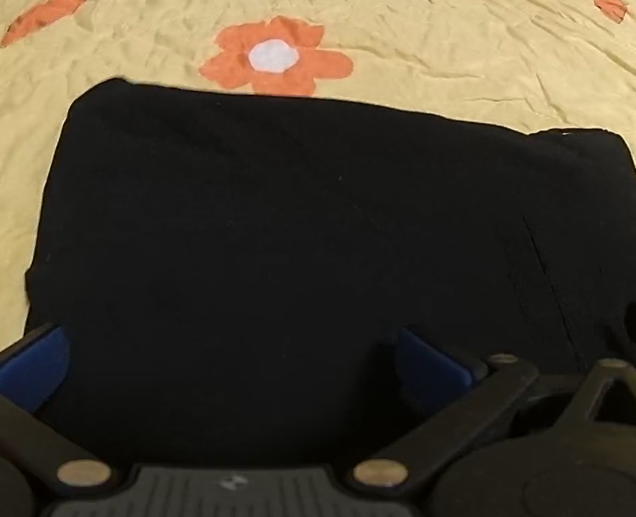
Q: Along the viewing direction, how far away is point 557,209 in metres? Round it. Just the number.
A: 0.21
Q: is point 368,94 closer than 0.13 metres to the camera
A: No
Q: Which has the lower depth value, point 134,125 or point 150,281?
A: point 150,281
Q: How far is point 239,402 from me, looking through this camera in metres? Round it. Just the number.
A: 0.15
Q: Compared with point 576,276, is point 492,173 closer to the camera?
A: No
